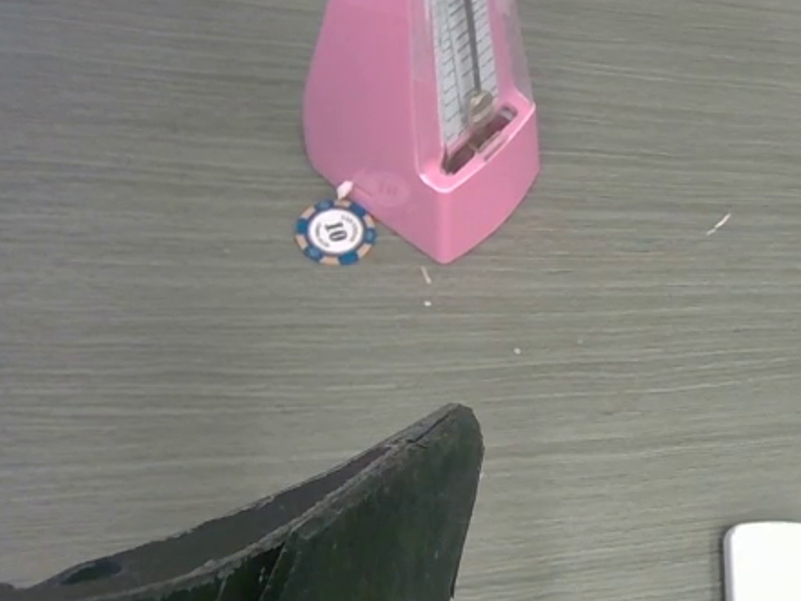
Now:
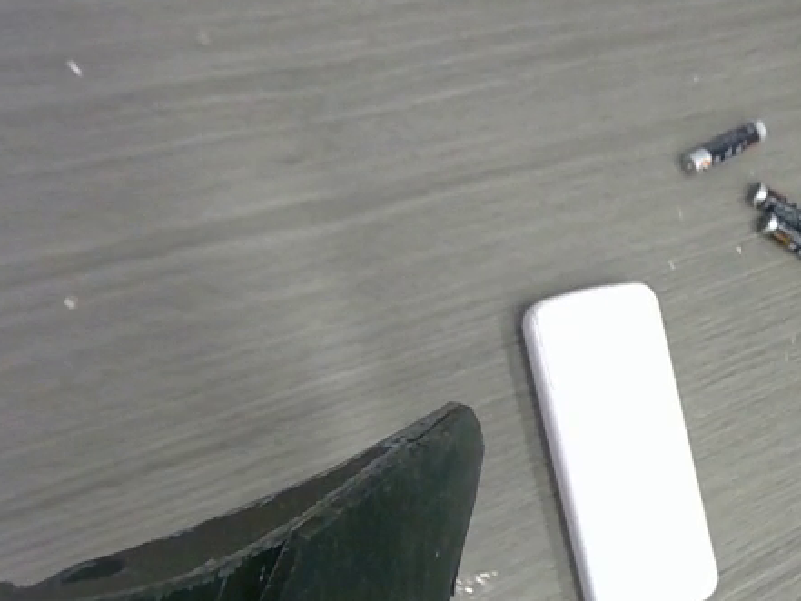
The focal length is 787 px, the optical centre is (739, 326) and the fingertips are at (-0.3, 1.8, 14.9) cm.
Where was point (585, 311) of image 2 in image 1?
[765, 533]
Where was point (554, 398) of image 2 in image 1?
[735, 594]
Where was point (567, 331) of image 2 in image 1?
[753, 547]
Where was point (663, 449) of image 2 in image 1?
out of view
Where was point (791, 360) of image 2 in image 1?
out of view
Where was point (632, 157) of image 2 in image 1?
out of view
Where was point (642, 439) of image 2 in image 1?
out of view
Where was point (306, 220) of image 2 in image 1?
[608, 449]
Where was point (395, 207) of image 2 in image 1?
[659, 450]
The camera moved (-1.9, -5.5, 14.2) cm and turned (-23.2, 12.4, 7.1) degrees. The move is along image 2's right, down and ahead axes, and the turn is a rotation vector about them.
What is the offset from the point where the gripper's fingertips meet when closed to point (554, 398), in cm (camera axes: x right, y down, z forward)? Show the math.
Same point in image 1: (735, 594)
Lens distortion: small
Corrected for the turn = (735, 594) rotated by (23.2, -12.4, -7.1) degrees = (578, 276)
Parallax in y = 276 - 398 = -122 px
Pixels from centre = 276 - 326 = -50 px
Depth = (focal length * move down - pixels from centre * move ahead) / parallax = (787 * (-5.5) - (-50) * 14.2) / (-122) = (-4328.5 - (-710)) / (-122) = -3618.5 / (-122) = 29.7 cm
Right of the camera = (x - centre x) * depth / focal length = (554 - 739) * 29.7 / 787 = -7.0 cm
Down from the camera = (y - centre y) * depth / focal length = (398 - 326) * 29.7 / 787 = 2.7 cm
Offset = (right, down, depth) - fingertips = (-7.0, 2.7, 29.7) - (-0.3, 1.8, 14.9) = (-6.7, 0.9, 14.8) cm
Would closing now pinch that exact spot? no
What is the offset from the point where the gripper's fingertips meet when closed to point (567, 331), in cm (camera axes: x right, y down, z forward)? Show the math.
Same point in image 1: (753, 547)
Lens distortion: small
Corrected for the turn = (753, 547) rotated by (23.2, -12.4, -7.1) degrees = (588, 230)
Parallax in y = 230 - 331 = -101 px
Pixels from centre = 230 - 326 = -96 px
Depth = (focal length * move down - pixels from centre * move ahead) / parallax = (787 * (-5.5) - (-96) * 14.2) / (-101) = (-4328.5 - (-1363.2)) / (-101) = -2965.3 / (-101) = 29.4 cm
Right of the camera = (x - centre x) * depth / focal length = (567 - 739) * 29.4 / 787 = -6.4 cm
Down from the camera = (y - centre y) * depth / focal length = (331 - 326) * 29.4 / 787 = 0.2 cm
Offset = (right, down, depth) - fingertips = (-6.4, 0.2, 29.4) - (-0.3, 1.8, 14.9) = (-6.1, -1.6, 14.5) cm
Would closing now pinch that exact spot? no
